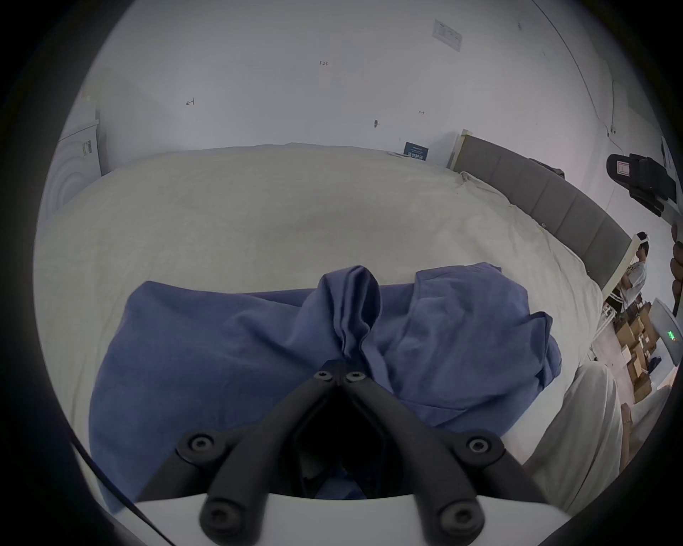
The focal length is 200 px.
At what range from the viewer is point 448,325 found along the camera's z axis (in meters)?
0.146

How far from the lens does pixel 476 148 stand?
34.34 inches

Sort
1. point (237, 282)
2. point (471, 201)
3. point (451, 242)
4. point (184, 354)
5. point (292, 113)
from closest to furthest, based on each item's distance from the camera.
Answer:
point (184, 354), point (237, 282), point (451, 242), point (471, 201), point (292, 113)

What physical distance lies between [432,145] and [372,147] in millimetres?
431

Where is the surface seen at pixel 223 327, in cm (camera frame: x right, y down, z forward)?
(-8.5, 3.9, 12.6)

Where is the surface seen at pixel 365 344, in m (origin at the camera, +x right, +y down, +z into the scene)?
(0.015, 0.045, 0.121)

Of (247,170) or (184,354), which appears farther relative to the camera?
(247,170)

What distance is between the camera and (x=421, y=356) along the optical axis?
0.425 feet

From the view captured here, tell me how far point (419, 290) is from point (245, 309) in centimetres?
14.8

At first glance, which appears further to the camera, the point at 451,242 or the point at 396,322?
the point at 451,242

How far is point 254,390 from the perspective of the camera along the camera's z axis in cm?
10.3

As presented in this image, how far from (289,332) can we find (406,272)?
15.6cm

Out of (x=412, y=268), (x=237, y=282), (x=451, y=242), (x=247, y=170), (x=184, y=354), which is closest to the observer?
(x=184, y=354)

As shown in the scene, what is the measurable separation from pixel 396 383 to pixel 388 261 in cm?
15.1

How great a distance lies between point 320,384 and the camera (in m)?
0.080

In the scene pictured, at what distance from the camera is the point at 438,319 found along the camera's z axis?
5.86 inches

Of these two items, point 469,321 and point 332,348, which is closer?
point 332,348

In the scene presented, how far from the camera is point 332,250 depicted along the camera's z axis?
23.1cm

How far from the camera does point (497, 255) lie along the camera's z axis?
0.337m

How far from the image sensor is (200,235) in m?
0.208

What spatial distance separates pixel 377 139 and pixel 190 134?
1.013 m

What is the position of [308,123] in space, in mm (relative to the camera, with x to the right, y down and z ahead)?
(-166, -755, 826)

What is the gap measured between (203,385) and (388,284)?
187 millimetres
